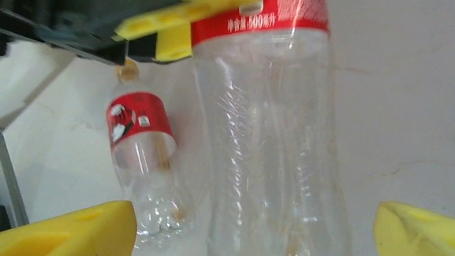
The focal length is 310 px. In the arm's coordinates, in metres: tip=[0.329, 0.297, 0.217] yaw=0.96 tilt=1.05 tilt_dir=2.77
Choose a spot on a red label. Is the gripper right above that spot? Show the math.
Red label: pixel (136, 113)
Where the gripper would land: (292, 237)
Error right in the image ~ -0.197 m
Error up in the image ~ 0.150 m
Image right, in the arm's axes = (cos(yaw), sin(yaw)) = (cos(0.96), sin(0.96)) = (0.574, 0.819)
Image up, in the arm's axes = (-sin(yaw), cos(yaw)) = (-0.819, 0.574)
Move = error right * image right + error up * image up = -0.197 * (0.574, 0.819) + 0.150 * (-0.819, 0.574) = (-0.236, -0.075) m
Target = tip + move = (0.329, 0.297) + (-0.236, -0.075) = (0.093, 0.222) m
Distance to move = sqrt((-0.236)**2 + (-0.075)**2) = 0.248 m
Lined up (within 0.02 m)? 0.248 >= 0.02, so no
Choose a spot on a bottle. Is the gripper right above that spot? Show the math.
Bottle: pixel (143, 142)
Where the gripper would land: (292, 237)
Error right in the image ~ -0.183 m
Error up in the image ~ 0.113 m
Image right, in the arm's axes = (cos(yaw), sin(yaw)) = (cos(0.96), sin(0.96)) = (0.574, 0.819)
Image up, in the arm's axes = (-sin(yaw), cos(yaw)) = (-0.819, 0.574)
Move = error right * image right + error up * image up = -0.183 * (0.574, 0.819) + 0.113 * (-0.819, 0.574) = (-0.198, -0.085) m
Target = tip + move = (0.329, 0.297) + (-0.198, -0.085) = (0.131, 0.212) m
Distance to move = sqrt((-0.198)**2 + (-0.085)**2) = 0.215 m
Lined up (within 0.02 m)? 0.215 >= 0.02, so no
